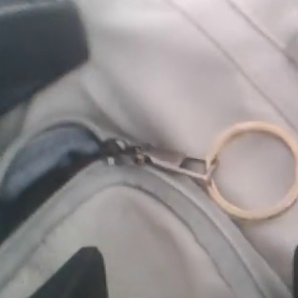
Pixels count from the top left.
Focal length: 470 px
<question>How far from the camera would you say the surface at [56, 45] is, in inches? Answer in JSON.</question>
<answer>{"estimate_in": 6.6}</answer>
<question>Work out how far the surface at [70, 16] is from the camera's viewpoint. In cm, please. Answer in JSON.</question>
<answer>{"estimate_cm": 16.9}</answer>
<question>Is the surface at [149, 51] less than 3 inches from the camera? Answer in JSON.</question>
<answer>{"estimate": false}</answer>
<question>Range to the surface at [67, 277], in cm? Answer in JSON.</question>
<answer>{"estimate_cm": 10.1}</answer>
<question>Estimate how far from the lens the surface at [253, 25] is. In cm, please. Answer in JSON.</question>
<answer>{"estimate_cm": 16.3}</answer>
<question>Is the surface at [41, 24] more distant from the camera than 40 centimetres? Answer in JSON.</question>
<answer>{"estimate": false}</answer>
